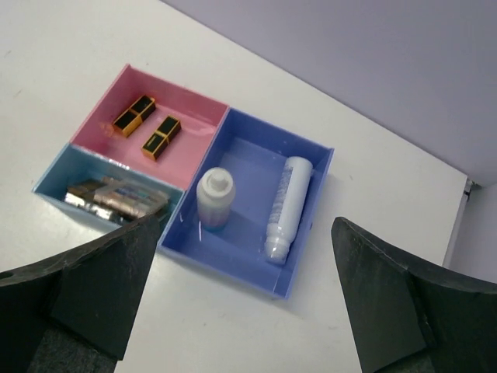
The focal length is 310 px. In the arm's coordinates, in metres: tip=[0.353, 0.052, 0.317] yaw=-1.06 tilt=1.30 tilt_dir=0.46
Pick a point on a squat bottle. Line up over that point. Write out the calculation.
Squat bottle: pixel (213, 198)
Going straight down, the gripper lands at: (216, 286)
Offset right in the image: about -0.013 m
Offset up in the image: about 0.076 m
Image right, in the arm's axes = (cos(yaw), sin(yaw)) = (cos(-1.06), sin(-1.06)) = (0.489, -0.872)
Image up, in the arm's axes = (-sin(yaw), cos(yaw)) = (0.872, 0.489)
Move = offset right * image right + offset up * image up = -0.013 * (0.489, -0.872) + 0.076 * (0.872, 0.489) = (0.060, 0.048) m
Target = tip + move = (0.353, 0.052) + (0.060, 0.048) = (0.413, 0.100) m
Distance to move = sqrt(0.060^2 + 0.048^2) = 0.077 m
Lined up to begin with (within 0.02 m)? 0.077 >= 0.02, so no
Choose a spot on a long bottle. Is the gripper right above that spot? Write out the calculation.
Long bottle: pixel (285, 203)
Going straight down, the gripper lands at: (216, 286)
Offset right in the image: about 0.089 m
Offset up in the image: about 0.108 m
Image right, in the arm's axes = (cos(yaw), sin(yaw)) = (cos(-1.06), sin(-1.06)) = (0.489, -0.872)
Image up, in the arm's axes = (-sin(yaw), cos(yaw)) = (0.872, 0.489)
Move = offset right * image right + offset up * image up = 0.089 * (0.489, -0.872) + 0.108 * (0.872, 0.489) = (0.138, -0.025) m
Target = tip + move = (0.353, 0.052) + (0.138, -0.025) = (0.491, 0.027) m
Distance to move = sqrt(0.138^2 + (-0.025)^2) = 0.140 m
Lined up (within 0.02 m)? 0.140 >= 0.02, so no
